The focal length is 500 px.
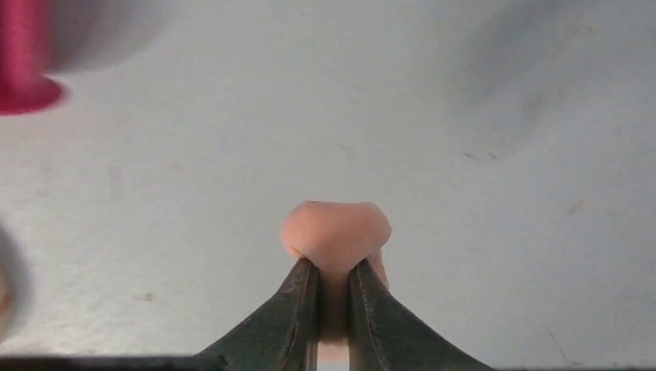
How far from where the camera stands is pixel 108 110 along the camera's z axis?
20.0 centimetres

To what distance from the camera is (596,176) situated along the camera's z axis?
0.685ft

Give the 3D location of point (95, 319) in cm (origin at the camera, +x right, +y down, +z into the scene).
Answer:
(-11.1, 6.4, 23.7)

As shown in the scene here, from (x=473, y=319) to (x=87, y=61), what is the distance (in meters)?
0.201

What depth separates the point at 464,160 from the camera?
20.6cm

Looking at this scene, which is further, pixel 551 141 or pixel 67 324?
pixel 67 324

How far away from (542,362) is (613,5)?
16.8 centimetres

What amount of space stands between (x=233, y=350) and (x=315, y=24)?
0.461 feet

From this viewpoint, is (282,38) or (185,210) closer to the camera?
(282,38)

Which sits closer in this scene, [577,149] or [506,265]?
[577,149]

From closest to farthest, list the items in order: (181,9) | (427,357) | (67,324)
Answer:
1. (427,357)
2. (181,9)
3. (67,324)

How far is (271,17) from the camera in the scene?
18.7cm

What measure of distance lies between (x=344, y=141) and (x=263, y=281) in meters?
0.076

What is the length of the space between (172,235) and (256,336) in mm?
149

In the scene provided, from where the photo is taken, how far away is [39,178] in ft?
0.693

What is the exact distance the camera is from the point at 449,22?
18.7 centimetres

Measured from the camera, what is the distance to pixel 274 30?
18.9 centimetres

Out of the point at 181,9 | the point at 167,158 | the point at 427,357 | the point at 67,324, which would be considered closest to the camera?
the point at 427,357

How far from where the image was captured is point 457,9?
18.5cm

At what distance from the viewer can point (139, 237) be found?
22.1 centimetres

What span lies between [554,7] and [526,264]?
11.0 centimetres

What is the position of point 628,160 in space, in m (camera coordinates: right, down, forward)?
(0.126, -0.011, 0.206)

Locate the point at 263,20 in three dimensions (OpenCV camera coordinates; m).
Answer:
(-0.024, -0.061, 0.187)
